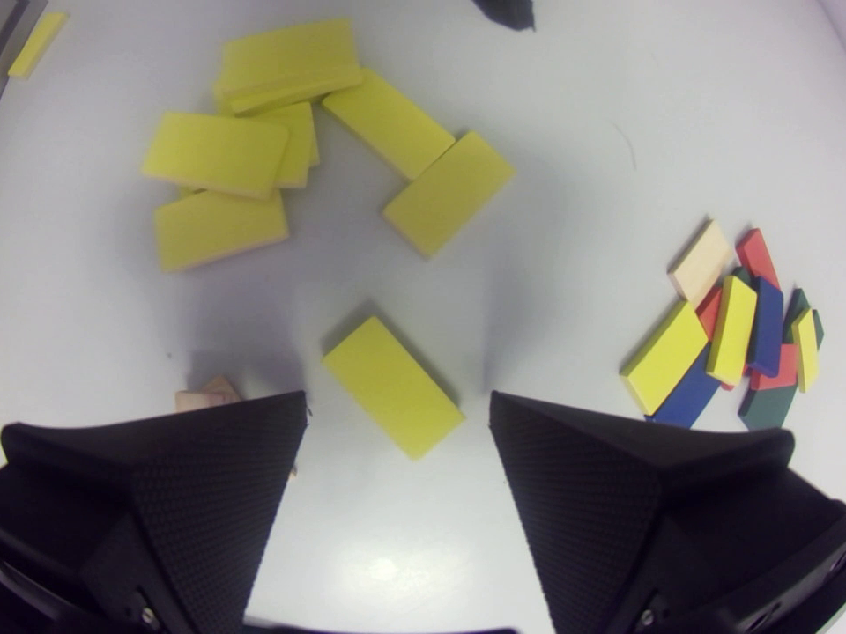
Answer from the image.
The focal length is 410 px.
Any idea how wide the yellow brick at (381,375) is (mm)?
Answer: 21 mm
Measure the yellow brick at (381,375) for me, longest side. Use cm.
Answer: 4.2 cm
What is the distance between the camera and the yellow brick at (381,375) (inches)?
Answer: 4.6 in
